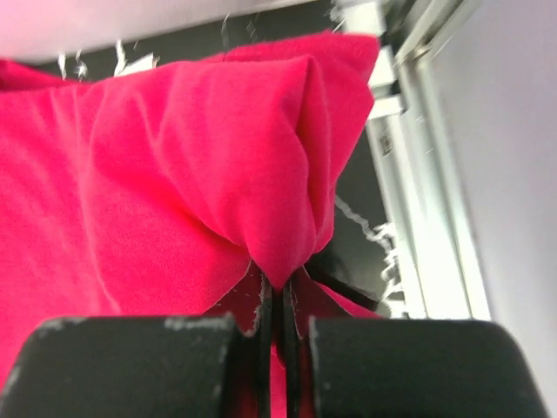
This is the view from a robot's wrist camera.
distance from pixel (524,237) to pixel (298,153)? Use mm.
roughly 121 mm

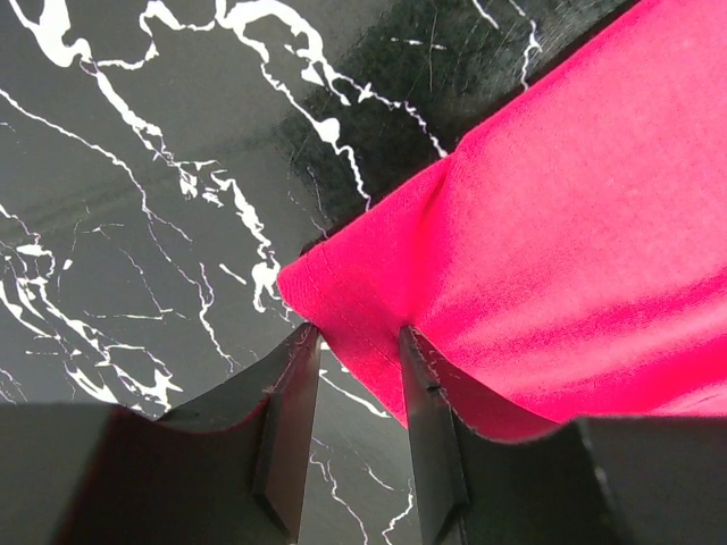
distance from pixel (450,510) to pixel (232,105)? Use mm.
roughly 121 mm

